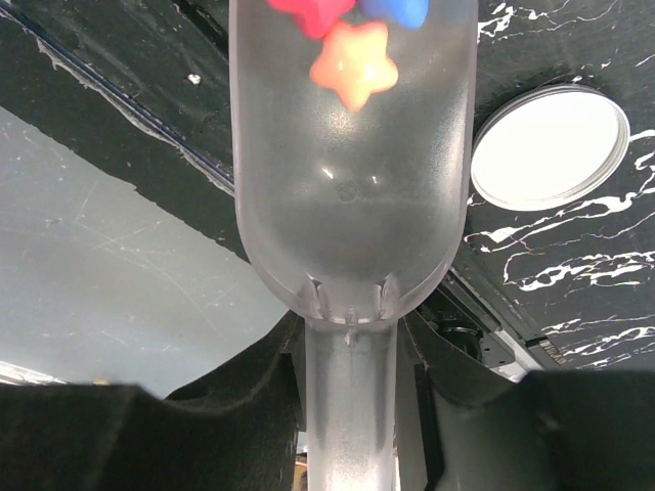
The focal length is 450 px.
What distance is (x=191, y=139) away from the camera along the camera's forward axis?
0.869 feet

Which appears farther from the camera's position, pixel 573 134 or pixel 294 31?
pixel 573 134

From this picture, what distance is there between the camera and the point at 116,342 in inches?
19.17

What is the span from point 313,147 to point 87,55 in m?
0.182

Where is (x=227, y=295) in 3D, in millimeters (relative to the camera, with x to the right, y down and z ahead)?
(-87, 44, 396)

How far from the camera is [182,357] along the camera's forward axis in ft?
1.669

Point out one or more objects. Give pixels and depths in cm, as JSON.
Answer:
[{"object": "translucent plastic scoop", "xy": [349, 205], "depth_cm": 10.6}, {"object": "round white lid", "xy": [551, 146], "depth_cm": 24.3}]

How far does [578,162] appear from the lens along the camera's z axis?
0.823ft

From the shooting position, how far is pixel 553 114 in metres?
0.226

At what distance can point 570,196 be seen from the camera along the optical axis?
0.266 metres

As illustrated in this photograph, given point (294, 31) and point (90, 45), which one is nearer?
point (294, 31)

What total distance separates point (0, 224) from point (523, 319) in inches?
17.24

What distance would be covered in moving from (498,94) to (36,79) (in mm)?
237

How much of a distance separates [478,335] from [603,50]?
0.926ft

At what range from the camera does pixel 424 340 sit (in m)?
0.101

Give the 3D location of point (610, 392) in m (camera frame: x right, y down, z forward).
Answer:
(0.021, 0.011, 0.031)

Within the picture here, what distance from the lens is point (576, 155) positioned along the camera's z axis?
0.247 m

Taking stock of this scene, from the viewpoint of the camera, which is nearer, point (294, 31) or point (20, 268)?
point (294, 31)
